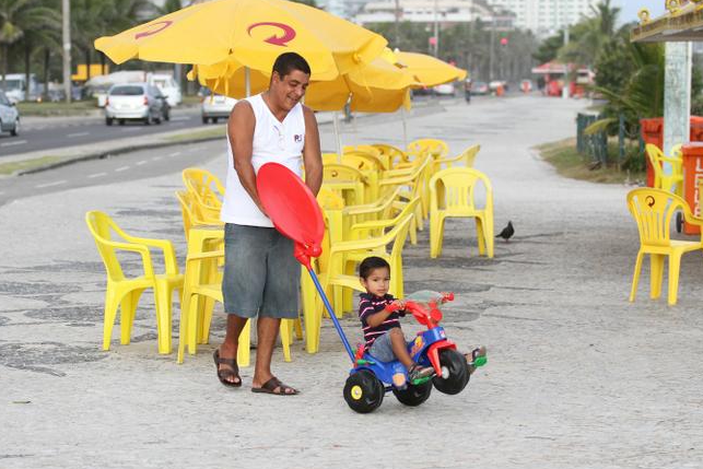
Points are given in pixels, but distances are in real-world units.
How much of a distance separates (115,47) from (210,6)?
0.69 m

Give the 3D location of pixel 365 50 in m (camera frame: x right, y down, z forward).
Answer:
(0.10, -1.30, 10.91)

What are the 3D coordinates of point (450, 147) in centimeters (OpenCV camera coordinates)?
(262, -230, 4063)

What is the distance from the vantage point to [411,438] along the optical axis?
6955 mm

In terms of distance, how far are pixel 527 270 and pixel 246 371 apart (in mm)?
5376

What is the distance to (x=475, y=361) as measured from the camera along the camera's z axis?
7565 mm

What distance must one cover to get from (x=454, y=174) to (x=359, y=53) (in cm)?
441

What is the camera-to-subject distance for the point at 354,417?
741 centimetres

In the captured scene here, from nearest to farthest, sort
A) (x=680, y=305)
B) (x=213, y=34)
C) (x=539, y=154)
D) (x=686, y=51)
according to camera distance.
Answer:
(x=213, y=34)
(x=680, y=305)
(x=686, y=51)
(x=539, y=154)

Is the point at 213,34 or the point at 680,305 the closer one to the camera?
the point at 213,34

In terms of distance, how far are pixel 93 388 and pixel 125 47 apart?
2583mm

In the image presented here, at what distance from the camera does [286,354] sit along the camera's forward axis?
29.6 ft

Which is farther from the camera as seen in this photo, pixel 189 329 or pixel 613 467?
pixel 189 329

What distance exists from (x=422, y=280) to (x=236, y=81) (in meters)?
3.29

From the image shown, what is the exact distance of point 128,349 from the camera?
30.7ft

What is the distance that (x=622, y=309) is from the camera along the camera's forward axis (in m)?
11.1

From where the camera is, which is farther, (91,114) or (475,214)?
(91,114)

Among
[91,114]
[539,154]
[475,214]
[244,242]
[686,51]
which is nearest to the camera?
[244,242]

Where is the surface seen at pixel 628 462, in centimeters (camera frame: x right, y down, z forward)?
(116, 96, 648)

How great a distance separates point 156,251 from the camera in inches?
588

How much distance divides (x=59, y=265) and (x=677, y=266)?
5.52 meters

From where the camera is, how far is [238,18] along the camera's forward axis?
9.76 m

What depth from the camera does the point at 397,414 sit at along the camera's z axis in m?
7.51
